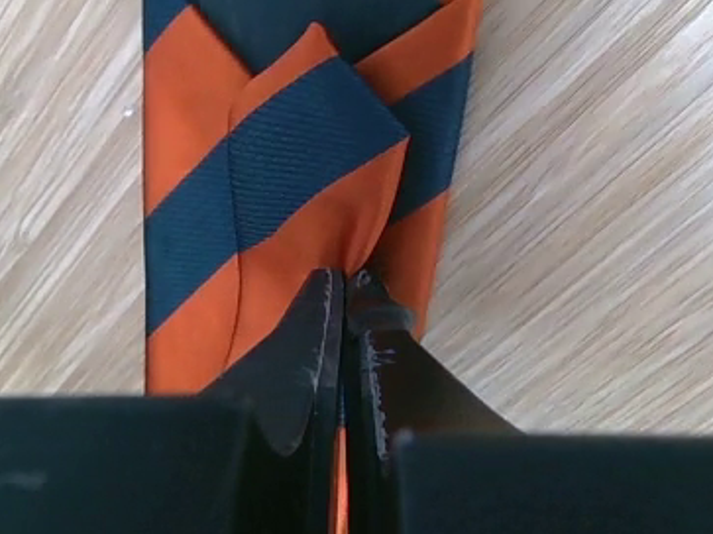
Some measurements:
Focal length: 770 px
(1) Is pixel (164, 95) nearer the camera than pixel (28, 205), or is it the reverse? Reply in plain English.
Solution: That would be pixel (164, 95).
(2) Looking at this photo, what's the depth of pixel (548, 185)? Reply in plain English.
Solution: 0.138 metres or so.
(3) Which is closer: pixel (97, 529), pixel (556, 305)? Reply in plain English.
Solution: Pixel (97, 529) is closer.
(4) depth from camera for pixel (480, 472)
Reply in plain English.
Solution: I'd estimate 0.034 metres.
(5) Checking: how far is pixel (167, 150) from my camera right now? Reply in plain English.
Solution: Roughly 0.159 metres from the viewpoint.
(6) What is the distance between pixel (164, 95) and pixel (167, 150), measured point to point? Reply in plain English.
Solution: Best guess: 0.011 metres.
